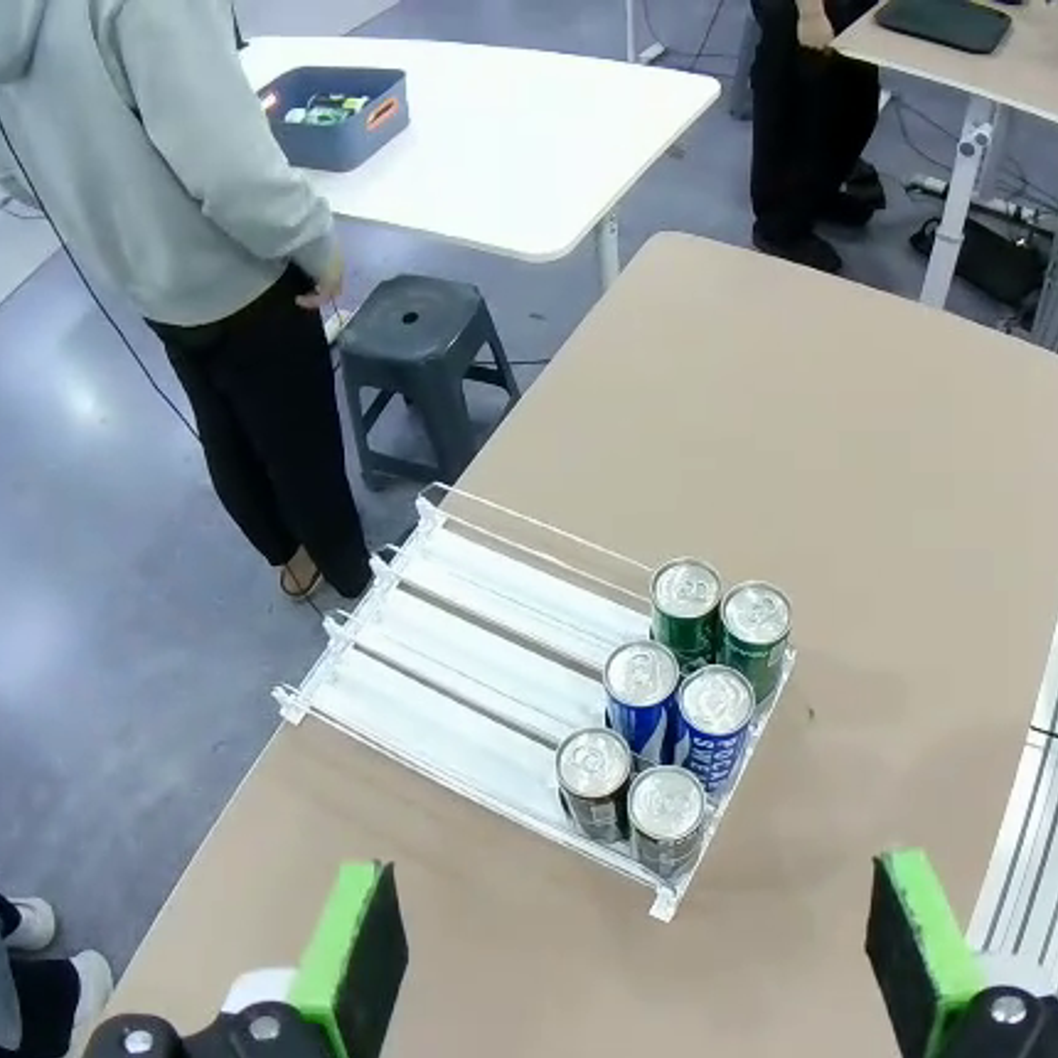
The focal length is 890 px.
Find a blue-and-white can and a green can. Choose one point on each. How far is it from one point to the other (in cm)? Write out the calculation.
Blue-and-white can: at (714, 695), depth ≈ 59.2 cm
Green can: at (759, 613), depth ≈ 62.4 cm
Difference in the image plane ≈ 6.4 cm
Depth difference = 62.4 - 59.2 = 3.2 cm
Distance = √(difference in the image plane² + depth difference²) = √(6.4² + 3.2²) = 7.2 cm
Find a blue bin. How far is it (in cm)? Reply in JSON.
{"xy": [335, 148], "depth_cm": 119.6}
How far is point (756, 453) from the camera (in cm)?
88.6
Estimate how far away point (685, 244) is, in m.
1.077
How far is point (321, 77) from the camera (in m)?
1.329
